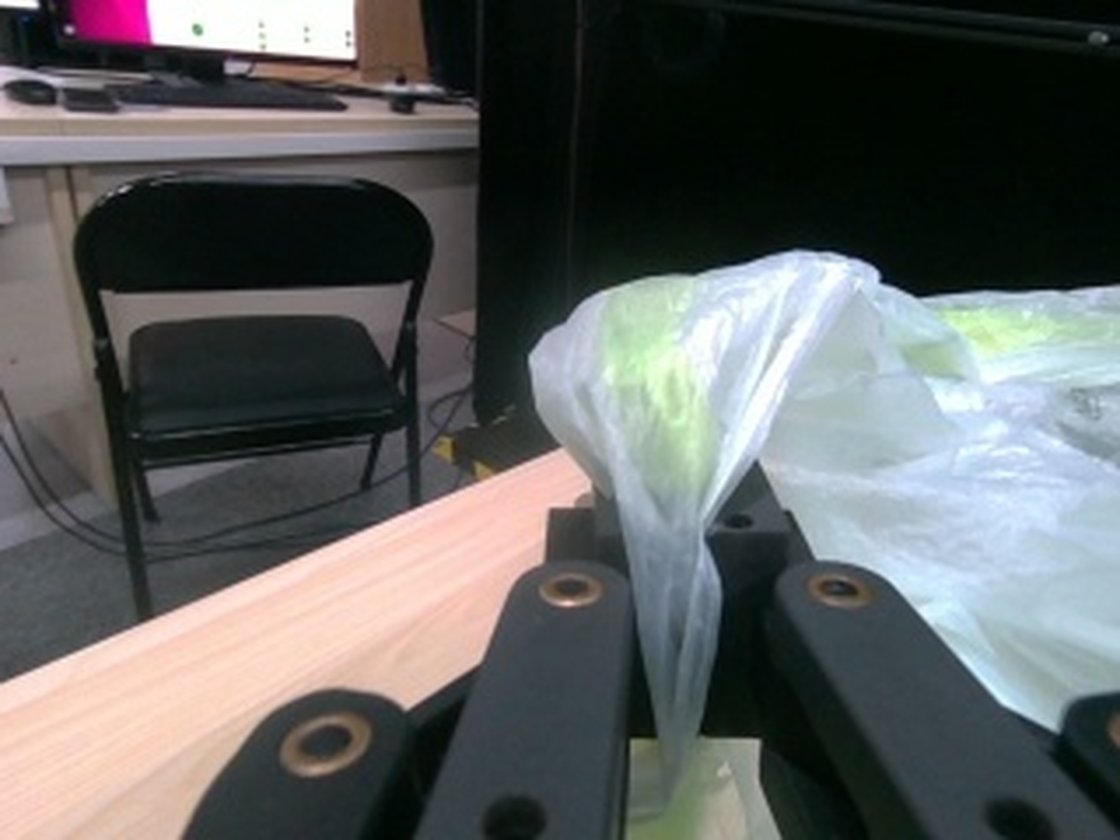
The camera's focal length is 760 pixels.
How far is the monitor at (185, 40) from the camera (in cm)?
156.7
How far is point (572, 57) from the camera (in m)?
1.481
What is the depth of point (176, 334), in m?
1.299
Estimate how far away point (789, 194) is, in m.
1.416
